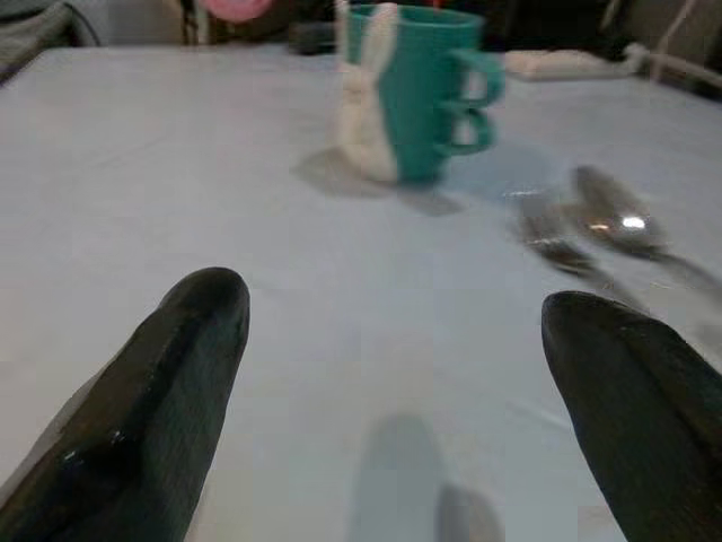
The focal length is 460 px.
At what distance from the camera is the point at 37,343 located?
0.595 ft

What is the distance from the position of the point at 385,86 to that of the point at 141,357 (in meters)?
0.23

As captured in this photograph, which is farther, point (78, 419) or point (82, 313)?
point (82, 313)

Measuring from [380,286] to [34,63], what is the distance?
60.0 centimetres

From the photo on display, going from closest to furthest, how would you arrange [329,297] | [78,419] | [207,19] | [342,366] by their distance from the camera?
[78,419]
[342,366]
[329,297]
[207,19]

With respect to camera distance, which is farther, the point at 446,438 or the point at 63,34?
the point at 63,34

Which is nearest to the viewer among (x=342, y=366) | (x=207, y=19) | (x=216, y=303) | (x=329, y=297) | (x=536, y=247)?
(x=216, y=303)

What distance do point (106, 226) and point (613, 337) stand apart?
261 mm

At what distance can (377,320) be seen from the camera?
20.4cm

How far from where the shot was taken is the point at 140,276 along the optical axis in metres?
0.22

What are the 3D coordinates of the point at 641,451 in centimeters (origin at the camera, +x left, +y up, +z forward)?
(-4.1, -2.7, 6.8)

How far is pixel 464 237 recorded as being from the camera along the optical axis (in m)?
0.26

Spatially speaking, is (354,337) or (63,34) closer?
(354,337)

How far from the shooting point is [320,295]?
21.4cm

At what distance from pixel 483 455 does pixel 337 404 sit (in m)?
0.05

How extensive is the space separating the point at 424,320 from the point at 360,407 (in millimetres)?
56

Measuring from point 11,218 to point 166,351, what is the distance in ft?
0.86

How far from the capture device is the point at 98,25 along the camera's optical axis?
0.90 meters

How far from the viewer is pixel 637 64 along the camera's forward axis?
0.64 meters

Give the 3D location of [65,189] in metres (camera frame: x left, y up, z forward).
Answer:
(0.192, 0.053, 0.290)

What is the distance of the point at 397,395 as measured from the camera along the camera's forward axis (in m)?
0.17

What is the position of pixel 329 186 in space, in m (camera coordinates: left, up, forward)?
(0.025, 0.056, 0.306)

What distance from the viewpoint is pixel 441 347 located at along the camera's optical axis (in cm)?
19.2
